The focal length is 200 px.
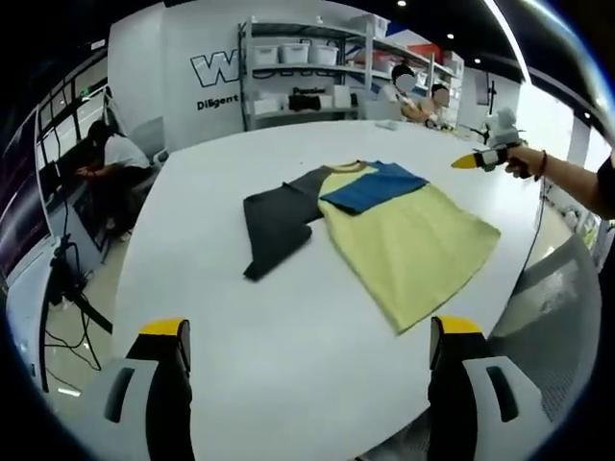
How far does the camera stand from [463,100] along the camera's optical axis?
116.35 inches

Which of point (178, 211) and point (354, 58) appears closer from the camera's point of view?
point (178, 211)

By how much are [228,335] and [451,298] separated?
29.3cm

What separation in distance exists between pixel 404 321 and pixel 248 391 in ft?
0.625

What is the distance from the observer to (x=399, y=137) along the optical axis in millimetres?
890

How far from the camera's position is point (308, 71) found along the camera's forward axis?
221.2 centimetres

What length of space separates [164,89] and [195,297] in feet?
8.446

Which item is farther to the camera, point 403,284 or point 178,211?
point 178,211

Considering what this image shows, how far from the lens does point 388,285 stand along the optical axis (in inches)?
9.77

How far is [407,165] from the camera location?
580mm

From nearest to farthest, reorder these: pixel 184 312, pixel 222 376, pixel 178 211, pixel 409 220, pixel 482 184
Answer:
pixel 222 376 → pixel 184 312 → pixel 409 220 → pixel 178 211 → pixel 482 184

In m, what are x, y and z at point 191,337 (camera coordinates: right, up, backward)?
(-0.145, -0.128, -0.189)

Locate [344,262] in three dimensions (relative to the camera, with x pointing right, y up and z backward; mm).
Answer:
(46, -45, -283)

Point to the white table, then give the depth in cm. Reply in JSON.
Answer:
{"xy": [240, 327], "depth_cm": 20.8}

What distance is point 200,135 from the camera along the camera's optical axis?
2058 mm

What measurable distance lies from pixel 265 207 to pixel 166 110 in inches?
97.53

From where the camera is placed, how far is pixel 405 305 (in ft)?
0.735

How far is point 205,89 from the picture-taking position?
5.794 feet

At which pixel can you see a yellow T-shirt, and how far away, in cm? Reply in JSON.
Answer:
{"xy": [405, 240], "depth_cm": 31.2}
